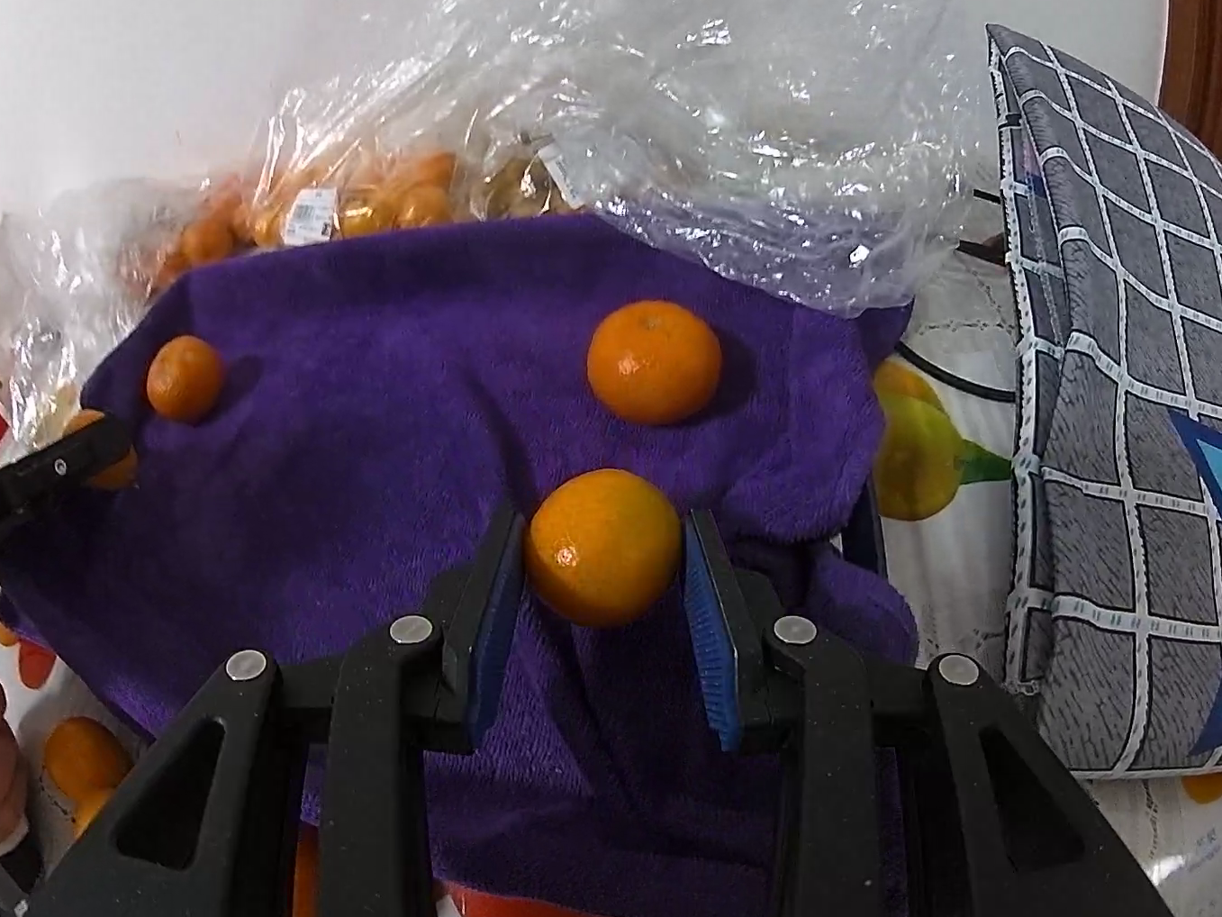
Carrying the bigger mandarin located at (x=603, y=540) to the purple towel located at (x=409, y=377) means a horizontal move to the left in the frame.
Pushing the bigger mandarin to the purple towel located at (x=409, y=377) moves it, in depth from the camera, farther
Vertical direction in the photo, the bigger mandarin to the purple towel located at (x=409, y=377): up.
